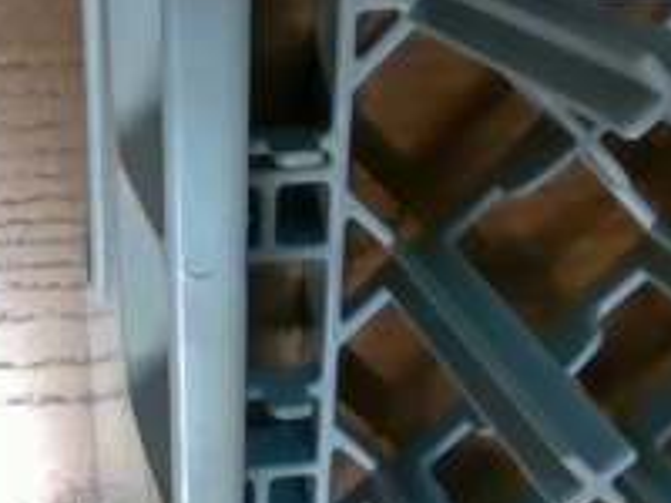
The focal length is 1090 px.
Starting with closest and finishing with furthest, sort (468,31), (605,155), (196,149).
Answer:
(196,149) → (468,31) → (605,155)

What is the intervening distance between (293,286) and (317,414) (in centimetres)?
2.7

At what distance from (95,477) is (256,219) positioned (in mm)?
80

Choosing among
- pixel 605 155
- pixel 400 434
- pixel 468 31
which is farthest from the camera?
pixel 400 434

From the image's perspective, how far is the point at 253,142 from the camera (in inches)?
8.13

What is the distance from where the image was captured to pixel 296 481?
8.72 inches

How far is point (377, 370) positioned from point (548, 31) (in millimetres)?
105

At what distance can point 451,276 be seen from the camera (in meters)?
0.210

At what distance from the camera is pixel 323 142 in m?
0.208

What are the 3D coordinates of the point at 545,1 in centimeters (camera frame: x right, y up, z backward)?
(2.8, 3.5, -16.8)

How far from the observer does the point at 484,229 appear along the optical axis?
243 millimetres

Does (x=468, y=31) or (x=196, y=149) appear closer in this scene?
(x=196, y=149)

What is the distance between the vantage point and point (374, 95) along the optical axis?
223mm

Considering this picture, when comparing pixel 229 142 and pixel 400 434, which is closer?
pixel 229 142

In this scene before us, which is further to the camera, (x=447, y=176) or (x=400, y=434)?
(x=400, y=434)

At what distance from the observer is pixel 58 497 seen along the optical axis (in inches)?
9.71

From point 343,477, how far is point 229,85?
0.502 ft

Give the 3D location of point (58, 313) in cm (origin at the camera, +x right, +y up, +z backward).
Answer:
(-5.9, -1.3, -22.9)

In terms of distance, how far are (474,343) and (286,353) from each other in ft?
0.180

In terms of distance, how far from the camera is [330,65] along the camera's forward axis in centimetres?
20.4

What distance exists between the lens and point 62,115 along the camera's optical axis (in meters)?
0.213

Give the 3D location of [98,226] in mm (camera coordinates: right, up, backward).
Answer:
(-48, 5, -220)

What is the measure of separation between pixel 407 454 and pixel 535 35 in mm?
112
